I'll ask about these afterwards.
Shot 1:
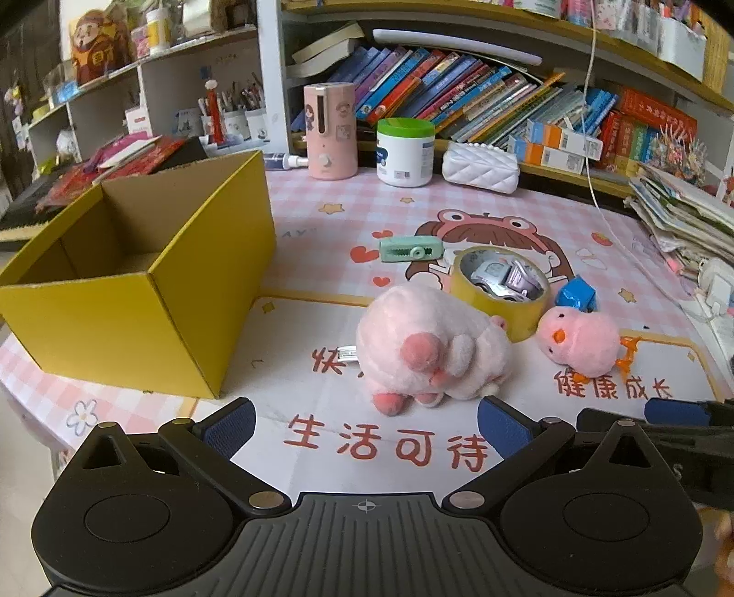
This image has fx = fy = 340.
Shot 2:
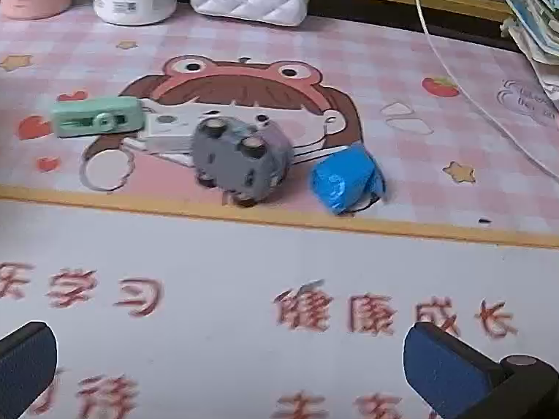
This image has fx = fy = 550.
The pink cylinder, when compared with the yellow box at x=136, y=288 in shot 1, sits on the right.
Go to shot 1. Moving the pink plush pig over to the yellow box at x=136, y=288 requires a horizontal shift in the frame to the left.
